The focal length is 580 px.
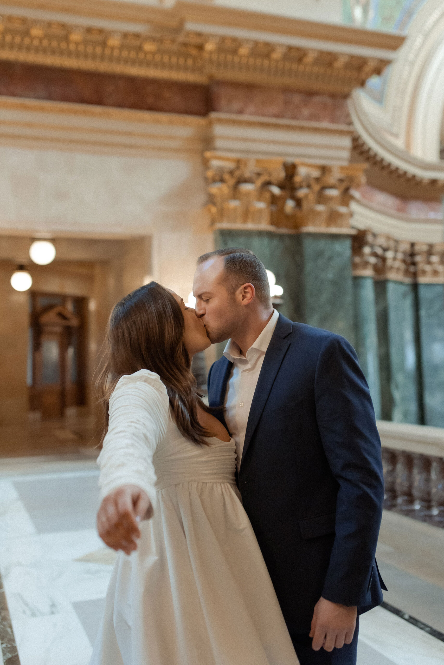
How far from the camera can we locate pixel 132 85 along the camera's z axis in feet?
25.2

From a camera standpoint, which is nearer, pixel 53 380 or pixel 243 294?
pixel 243 294

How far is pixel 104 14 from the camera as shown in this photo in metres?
6.98

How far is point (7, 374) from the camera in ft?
43.1

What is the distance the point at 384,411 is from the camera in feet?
39.2

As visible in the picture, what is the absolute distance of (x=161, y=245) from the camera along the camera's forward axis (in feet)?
25.9

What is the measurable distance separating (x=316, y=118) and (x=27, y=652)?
7.53 meters

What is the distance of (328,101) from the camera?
842cm

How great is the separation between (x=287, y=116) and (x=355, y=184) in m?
1.47

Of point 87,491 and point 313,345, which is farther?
point 87,491

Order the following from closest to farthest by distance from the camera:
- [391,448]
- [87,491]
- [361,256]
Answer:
[391,448] < [87,491] < [361,256]

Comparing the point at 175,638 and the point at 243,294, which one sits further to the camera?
the point at 243,294

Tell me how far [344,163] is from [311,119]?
80 centimetres

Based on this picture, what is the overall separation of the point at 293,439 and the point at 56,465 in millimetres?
6335

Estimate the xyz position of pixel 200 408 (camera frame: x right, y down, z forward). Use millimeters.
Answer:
(-72, 260, 1977)

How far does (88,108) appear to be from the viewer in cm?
741

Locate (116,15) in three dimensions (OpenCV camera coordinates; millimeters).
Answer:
(-1280, -3843, 7023)

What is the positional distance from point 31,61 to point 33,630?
6533mm

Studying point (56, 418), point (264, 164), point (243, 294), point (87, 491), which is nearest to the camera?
point (243, 294)

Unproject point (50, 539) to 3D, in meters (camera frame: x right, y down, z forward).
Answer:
(-1.47, 1.77, 4.95)

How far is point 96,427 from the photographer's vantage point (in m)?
10.1

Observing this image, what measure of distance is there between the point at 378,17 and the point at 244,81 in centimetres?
606

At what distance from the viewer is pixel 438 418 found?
12.5m
